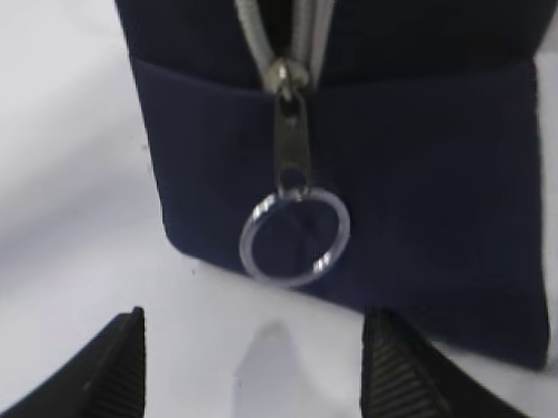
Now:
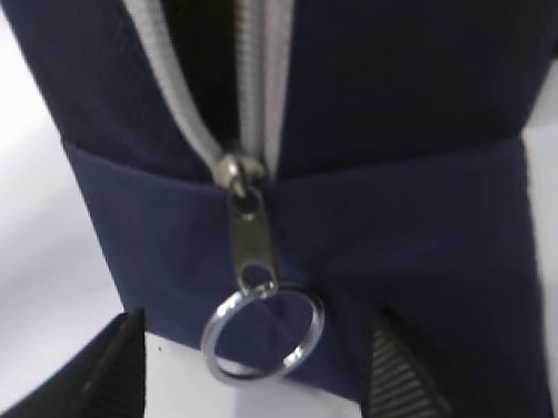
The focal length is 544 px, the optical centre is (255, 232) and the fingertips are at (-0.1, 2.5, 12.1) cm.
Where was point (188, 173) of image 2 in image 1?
[241, 81]
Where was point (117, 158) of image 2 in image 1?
[178, 68]
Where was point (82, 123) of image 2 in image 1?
[151, 35]
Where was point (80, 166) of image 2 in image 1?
[142, 76]
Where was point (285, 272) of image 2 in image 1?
[318, 179]
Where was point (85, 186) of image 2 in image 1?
[144, 97]
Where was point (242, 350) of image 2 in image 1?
[273, 259]
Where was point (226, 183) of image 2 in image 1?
[274, 87]
